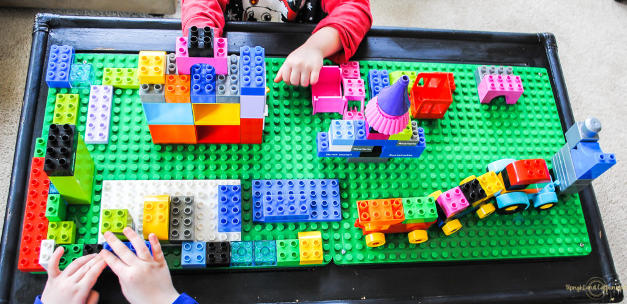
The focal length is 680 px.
the white baseplate at pixel (169, 188) depth ... 92 cm.
farther-by the surface at (449, 51) vs the red duplo brick at pixel (33, 218) ... 20 cm.
camera depth of the surface at (138, 161) ... 93 cm.
camera-to-toy train distance ... 92 cm.
measured depth of the blue duplo brick at pixel (307, 187) ... 94 cm.
range to the lime green brick at pixel (79, 178) ... 86 cm.
measured depth of the surface at (202, 98) ... 87 cm.
the surface at (256, 101) observed depth ... 88 cm.
